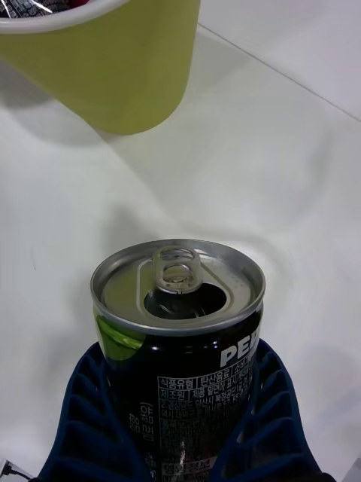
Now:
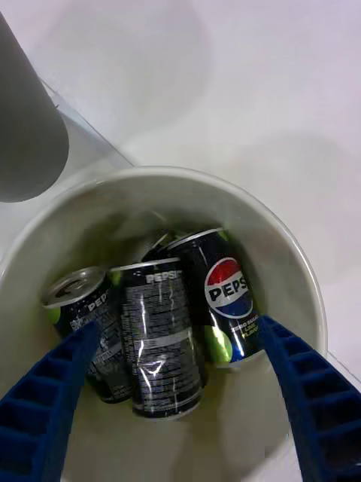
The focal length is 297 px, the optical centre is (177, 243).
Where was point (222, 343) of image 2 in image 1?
out of view
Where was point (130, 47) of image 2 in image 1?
out of view
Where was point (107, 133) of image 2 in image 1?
out of view
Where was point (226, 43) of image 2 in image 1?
out of view
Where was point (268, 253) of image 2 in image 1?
out of view
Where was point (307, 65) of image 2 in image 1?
out of view
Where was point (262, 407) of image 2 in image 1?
out of view
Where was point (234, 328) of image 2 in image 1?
out of view
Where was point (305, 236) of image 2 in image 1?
out of view
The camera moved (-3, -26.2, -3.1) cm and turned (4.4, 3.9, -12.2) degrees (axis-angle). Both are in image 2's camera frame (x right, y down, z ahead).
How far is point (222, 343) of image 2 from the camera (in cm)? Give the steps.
Same point in image 1: out of view, so can't triangulate
Depth ≈ 22.8 cm
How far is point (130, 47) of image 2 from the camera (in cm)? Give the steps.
Same point in image 1: out of view, so can't triangulate
Depth ≈ 41.8 cm
